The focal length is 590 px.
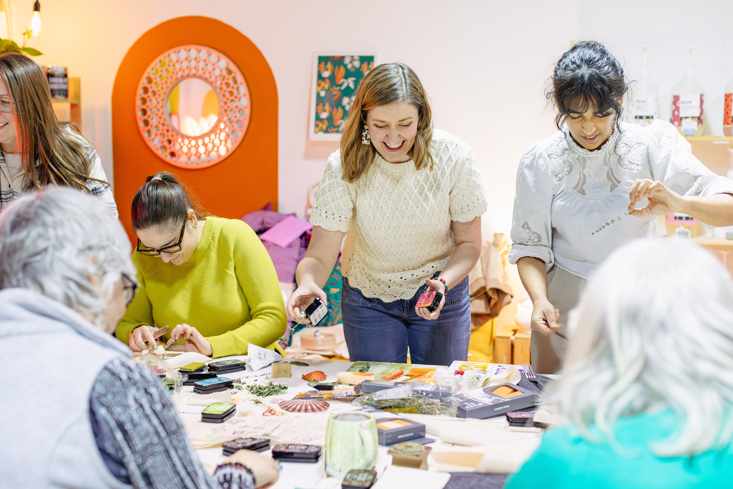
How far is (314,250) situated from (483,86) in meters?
2.25

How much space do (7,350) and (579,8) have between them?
368 centimetres

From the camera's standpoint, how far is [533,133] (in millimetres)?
3779

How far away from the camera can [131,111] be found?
14.2ft

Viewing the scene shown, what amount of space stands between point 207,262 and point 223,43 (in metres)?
2.50

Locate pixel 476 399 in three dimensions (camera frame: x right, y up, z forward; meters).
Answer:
(0.27, -0.38, 1.45)

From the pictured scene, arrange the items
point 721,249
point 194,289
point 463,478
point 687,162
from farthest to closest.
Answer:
1. point 721,249
2. point 194,289
3. point 687,162
4. point 463,478

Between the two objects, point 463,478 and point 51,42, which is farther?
point 51,42

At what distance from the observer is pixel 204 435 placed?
1318 millimetres

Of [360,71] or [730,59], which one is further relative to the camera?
[360,71]

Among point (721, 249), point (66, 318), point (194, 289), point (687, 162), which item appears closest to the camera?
point (66, 318)

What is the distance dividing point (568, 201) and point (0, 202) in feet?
6.23

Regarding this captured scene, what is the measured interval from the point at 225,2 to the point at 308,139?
113cm

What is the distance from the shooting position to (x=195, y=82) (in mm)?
4215

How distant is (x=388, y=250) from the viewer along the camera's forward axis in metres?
2.03

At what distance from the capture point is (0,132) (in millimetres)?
1953

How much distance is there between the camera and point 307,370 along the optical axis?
181cm

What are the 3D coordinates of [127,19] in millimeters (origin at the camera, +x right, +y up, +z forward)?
(-1729, 1626, 4301)

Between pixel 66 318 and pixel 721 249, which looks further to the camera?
pixel 721 249

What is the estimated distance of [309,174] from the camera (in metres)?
4.13

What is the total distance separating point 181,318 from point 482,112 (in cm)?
247

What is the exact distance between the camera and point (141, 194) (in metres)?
2.05

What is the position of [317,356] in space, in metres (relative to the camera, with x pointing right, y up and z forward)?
(-0.27, -0.63, 3.32)
